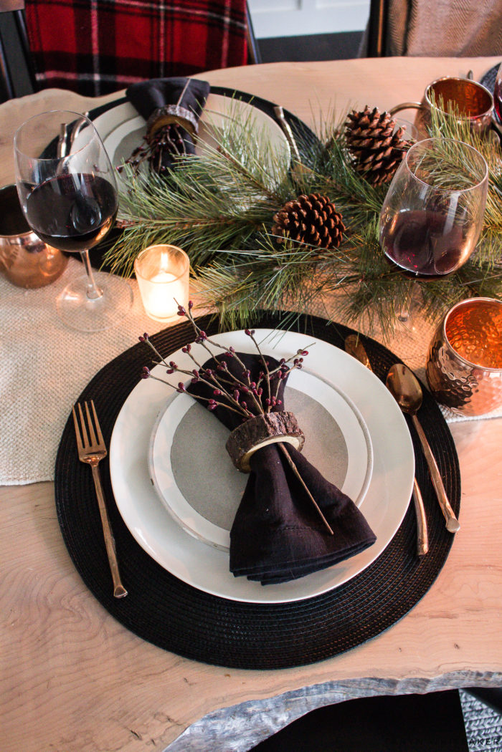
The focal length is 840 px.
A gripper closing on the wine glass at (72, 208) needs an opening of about 93 mm.
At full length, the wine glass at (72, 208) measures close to 225 mm.
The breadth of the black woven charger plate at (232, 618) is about 333 mm.
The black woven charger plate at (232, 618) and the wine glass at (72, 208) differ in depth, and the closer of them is the black woven charger plate.
